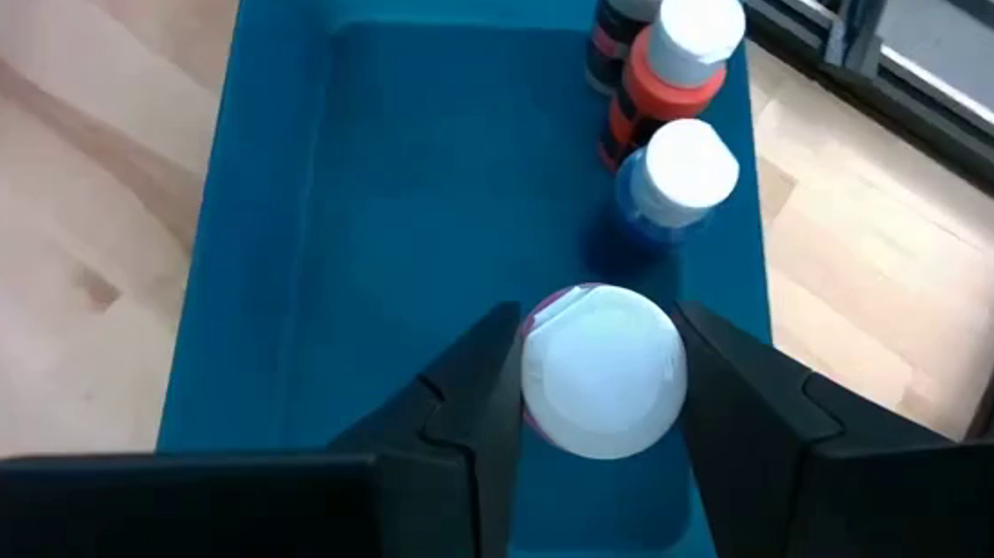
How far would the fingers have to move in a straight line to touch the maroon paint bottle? 18 millimetres.
